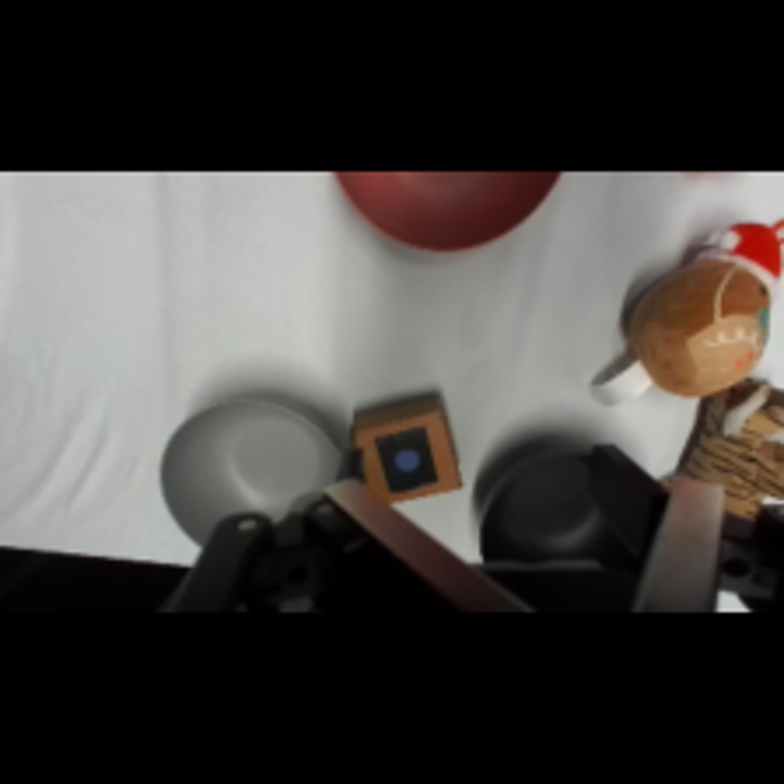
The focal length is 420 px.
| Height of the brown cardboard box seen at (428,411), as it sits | 1.6 inches |
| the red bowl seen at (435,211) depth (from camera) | 13.7 inches |
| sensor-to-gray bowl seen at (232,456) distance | 17.0 inches |
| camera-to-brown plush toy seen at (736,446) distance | 15.1 inches |
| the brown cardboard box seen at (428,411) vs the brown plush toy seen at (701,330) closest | the brown plush toy |
